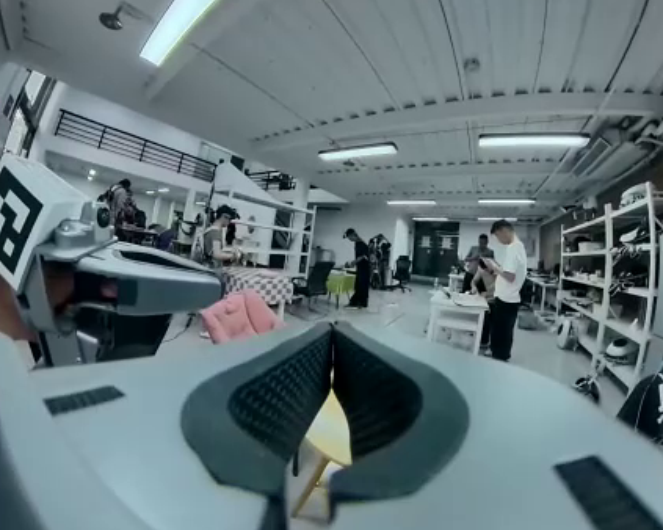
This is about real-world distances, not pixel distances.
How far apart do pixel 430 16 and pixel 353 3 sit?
56.0cm

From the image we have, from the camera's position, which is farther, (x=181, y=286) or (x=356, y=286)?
(x=356, y=286)

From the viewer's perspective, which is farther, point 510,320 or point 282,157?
point 282,157

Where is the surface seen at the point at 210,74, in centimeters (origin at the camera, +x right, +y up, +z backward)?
(-136.6, 198.9, -185.8)

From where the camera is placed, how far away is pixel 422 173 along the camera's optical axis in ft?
13.271

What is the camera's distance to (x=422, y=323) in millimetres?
4205

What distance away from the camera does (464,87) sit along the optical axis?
1647 mm

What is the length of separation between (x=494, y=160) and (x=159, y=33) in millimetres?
4612

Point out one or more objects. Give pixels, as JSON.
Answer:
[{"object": "table", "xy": [326, 428]}]

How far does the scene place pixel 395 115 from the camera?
2.265m

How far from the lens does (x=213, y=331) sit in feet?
3.879

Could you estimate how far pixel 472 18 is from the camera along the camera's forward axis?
0.884 metres

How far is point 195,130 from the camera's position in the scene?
3.091 meters

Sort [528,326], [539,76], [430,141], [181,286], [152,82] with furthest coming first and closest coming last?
[528,326], [430,141], [152,82], [539,76], [181,286]

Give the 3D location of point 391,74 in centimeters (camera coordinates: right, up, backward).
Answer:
(56.6, 174.8, -169.1)

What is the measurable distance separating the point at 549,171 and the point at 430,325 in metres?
3.212

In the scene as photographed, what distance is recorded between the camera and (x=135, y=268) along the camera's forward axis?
13.6 centimetres

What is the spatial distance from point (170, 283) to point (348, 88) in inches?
103.20
